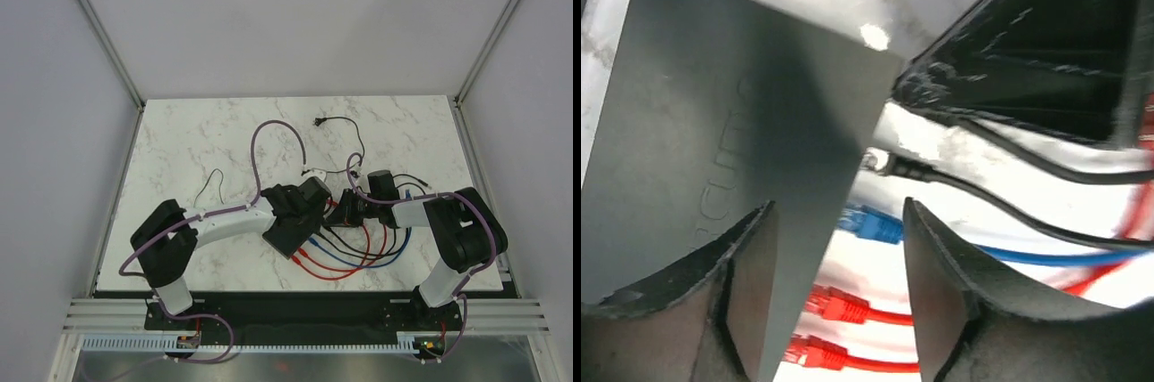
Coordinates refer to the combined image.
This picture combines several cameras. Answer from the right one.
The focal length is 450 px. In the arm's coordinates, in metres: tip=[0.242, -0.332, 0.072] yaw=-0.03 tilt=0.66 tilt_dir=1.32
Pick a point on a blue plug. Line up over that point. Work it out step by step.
Blue plug: at (870, 223)
Where the gripper would land: (825, 184)
Gap right in the picture ≈ 0.021 m
Gap up in the picture ≈ -0.021 m
Picture right, in the arm's axes = (cos(yaw), sin(yaw)) = (cos(-0.03), sin(-0.03)) = (1.000, -0.030)
Picture up, in the arm's axes = (-sin(yaw), cos(yaw)) = (0.030, 1.000)
Move = gap right × picture right + gap up × picture up = 0.021 × (1.000, -0.030) + (-0.021) × (0.030, 1.000) = (0.020, -0.022) m
Target = tip + move = (0.242, -0.332) + (0.020, -0.022) = (0.262, -0.354) m
Distance to move = √(0.020² + (-0.022)²) = 0.030 m
Lined up before the move (within 0.02 m)? 0.030 ≥ 0.02, so no
